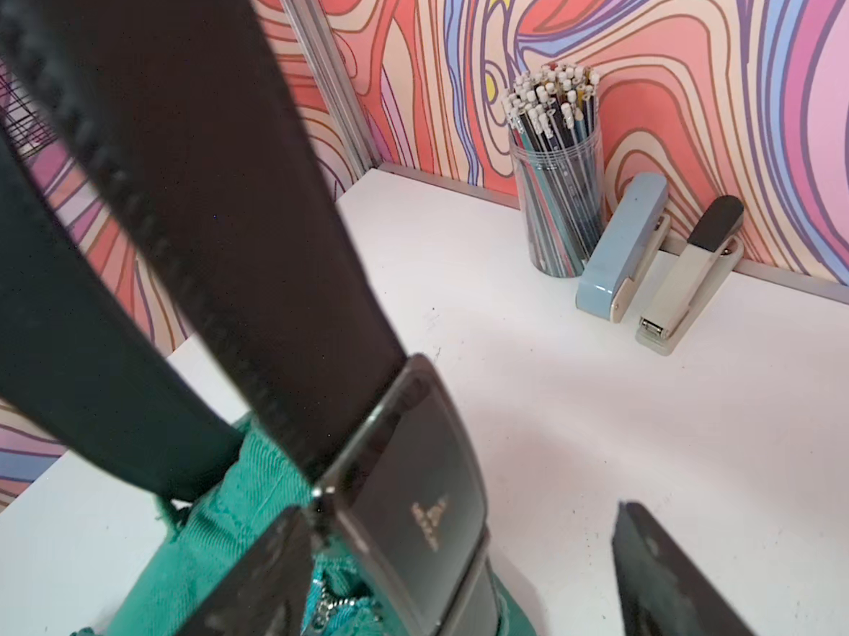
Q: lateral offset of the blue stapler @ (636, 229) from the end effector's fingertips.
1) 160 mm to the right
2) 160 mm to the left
1
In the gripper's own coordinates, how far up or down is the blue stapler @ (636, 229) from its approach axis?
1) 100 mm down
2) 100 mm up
1
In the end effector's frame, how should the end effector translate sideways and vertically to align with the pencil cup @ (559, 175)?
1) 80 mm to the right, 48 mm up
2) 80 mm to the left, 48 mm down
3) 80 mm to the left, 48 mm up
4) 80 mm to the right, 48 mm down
4
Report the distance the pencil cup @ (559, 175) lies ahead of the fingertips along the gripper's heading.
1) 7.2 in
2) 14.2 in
2
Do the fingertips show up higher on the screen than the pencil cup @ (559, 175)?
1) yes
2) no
2
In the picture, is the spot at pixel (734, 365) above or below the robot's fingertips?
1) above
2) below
1
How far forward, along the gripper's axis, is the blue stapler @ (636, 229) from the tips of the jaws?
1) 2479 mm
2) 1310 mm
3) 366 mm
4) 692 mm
3
